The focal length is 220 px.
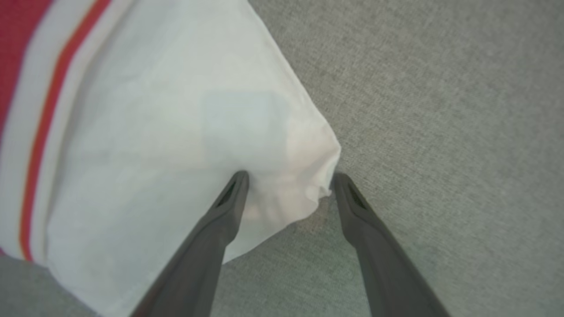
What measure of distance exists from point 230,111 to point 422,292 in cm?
8.5

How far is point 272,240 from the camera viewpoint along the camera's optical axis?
9.9cm

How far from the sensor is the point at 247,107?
0.09 meters

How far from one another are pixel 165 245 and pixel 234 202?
1.87 inches

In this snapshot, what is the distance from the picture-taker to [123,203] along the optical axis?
0.09m

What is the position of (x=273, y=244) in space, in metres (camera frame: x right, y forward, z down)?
(-0.004, 0.100, 0.040)

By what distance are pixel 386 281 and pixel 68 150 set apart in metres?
0.13

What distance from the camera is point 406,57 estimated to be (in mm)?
89

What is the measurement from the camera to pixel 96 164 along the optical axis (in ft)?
0.29

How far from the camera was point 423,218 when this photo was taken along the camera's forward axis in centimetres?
10.0

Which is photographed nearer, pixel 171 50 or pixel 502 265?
pixel 171 50

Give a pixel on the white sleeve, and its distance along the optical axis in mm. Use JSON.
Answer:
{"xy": [168, 132], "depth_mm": 88}

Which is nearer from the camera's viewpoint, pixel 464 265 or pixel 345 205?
pixel 345 205

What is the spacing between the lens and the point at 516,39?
0.09m

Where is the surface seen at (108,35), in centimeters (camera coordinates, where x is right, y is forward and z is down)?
(-6.9, 8.3, -4.9)

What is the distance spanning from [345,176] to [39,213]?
13.7cm

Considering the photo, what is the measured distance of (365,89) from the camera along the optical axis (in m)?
0.09

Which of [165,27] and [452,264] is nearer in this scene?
[165,27]
